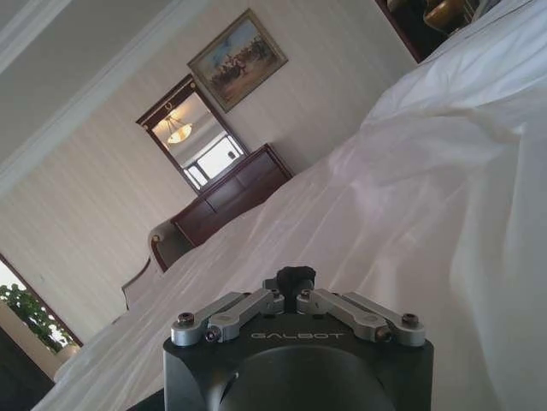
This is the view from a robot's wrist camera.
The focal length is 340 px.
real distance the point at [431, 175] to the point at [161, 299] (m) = 0.8
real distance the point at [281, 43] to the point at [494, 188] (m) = 3.3
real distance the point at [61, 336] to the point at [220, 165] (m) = 3.2
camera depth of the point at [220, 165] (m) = 3.4
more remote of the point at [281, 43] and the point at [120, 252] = point at [120, 252]
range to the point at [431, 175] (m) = 0.4
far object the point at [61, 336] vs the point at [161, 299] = point at [61, 336]
